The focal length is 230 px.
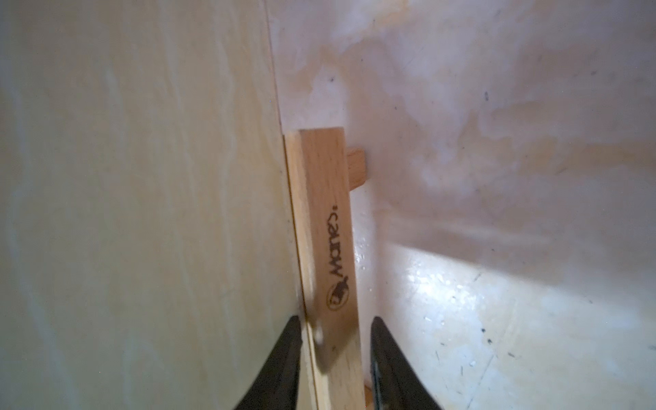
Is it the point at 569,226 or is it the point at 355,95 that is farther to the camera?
the point at 355,95

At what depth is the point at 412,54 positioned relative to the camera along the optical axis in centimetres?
10.1

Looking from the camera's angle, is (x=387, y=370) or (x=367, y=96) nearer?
(x=387, y=370)

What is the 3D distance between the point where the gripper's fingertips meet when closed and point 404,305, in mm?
57

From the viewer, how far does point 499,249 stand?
10.2 centimetres

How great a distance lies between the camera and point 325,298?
3.19 inches

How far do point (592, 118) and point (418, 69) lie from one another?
0.063m

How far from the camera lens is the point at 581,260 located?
8.9cm

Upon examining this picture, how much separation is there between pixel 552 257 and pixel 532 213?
19 mm

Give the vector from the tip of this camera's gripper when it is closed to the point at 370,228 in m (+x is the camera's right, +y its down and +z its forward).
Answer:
(0.023, -0.036, 0.037)

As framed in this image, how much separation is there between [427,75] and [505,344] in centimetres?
12.3

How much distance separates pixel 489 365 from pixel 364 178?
109 millimetres

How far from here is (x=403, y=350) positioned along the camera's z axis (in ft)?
0.459

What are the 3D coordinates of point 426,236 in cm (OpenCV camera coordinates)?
(4.9, 1.7, 11.7)

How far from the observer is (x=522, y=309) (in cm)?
10.3

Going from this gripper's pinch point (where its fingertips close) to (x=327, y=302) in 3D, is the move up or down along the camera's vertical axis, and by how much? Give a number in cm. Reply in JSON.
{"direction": "up", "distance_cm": 1.7}

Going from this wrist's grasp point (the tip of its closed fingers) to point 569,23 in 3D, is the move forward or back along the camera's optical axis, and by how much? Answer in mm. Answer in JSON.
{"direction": "back", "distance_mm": 18}

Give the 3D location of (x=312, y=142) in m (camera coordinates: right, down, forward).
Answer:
(-0.005, -0.018, 0.073)

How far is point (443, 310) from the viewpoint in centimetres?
12.2

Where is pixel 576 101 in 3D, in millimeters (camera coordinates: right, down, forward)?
(86, -33, 80)

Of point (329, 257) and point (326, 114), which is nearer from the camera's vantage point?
point (329, 257)

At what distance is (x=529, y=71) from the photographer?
0.084 meters

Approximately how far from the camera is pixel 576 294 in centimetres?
9.2

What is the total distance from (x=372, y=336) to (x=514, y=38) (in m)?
0.117

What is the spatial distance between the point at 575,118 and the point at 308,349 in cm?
12.3
